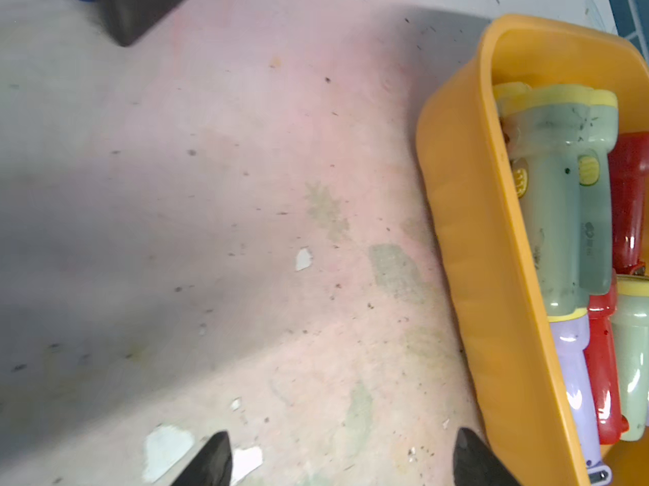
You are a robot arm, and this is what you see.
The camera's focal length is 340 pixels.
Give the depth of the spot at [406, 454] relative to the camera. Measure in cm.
20.2 cm.

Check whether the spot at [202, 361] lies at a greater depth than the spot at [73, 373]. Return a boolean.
True

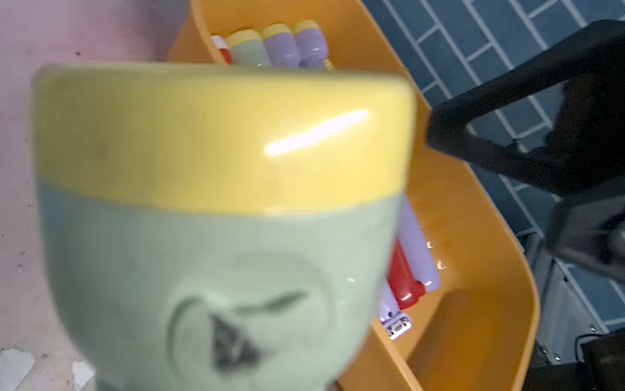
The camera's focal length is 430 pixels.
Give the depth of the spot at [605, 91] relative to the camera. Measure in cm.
19.1 cm.

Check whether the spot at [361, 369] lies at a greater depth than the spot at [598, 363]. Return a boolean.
False

